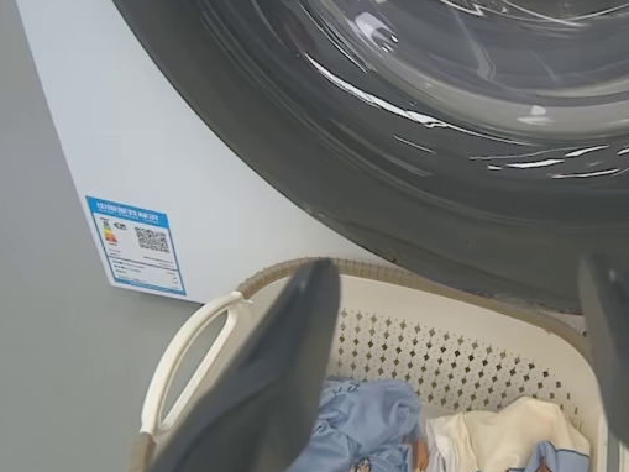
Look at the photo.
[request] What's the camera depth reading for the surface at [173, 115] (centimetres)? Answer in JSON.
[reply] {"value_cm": 43.5}
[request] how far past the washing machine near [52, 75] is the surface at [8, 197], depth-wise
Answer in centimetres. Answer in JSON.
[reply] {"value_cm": 27.4}
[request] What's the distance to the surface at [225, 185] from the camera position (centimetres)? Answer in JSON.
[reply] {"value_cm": 47.4}
